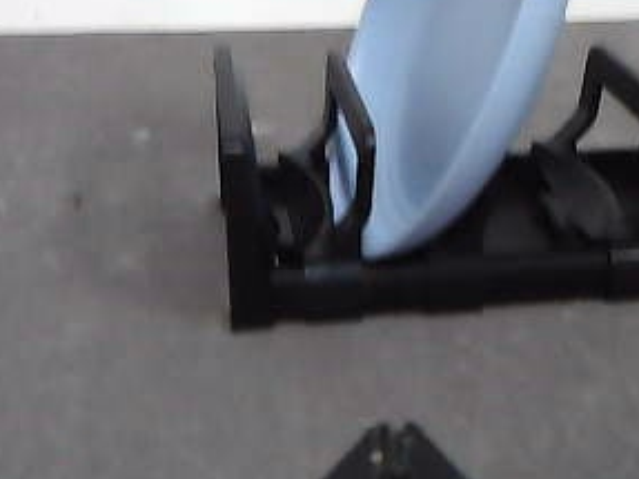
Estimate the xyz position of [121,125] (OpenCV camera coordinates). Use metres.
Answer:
(-0.108, -0.062, 0.564)

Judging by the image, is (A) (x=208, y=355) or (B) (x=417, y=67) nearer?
(A) (x=208, y=355)

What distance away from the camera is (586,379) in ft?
1.190

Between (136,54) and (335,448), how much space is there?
0.406 m

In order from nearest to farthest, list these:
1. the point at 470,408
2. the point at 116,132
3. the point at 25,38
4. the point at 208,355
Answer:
the point at 470,408 < the point at 208,355 < the point at 116,132 < the point at 25,38

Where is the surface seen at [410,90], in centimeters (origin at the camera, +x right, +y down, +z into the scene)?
(4.1, -6.7, 45.4)

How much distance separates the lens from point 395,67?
46.7 centimetres

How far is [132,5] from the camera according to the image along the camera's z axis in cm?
71.5

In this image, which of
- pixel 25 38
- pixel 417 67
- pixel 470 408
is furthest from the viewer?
pixel 25 38

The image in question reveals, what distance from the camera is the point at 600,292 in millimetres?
409

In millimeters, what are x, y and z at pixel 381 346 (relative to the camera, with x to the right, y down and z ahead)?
(24, 40, 380)

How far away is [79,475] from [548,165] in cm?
26.3

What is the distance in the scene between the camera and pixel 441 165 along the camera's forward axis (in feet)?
1.278

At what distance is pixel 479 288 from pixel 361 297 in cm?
4.8

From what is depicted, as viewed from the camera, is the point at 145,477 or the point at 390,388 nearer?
the point at 145,477

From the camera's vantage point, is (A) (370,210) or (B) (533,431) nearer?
(B) (533,431)

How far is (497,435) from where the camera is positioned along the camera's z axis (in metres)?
0.335

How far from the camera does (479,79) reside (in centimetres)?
38.8

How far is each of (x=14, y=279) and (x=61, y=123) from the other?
163mm

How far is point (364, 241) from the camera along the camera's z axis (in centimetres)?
39.2

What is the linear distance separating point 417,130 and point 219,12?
33.6cm

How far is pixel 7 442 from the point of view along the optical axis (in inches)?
13.14

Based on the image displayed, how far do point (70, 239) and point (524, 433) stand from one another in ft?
0.726
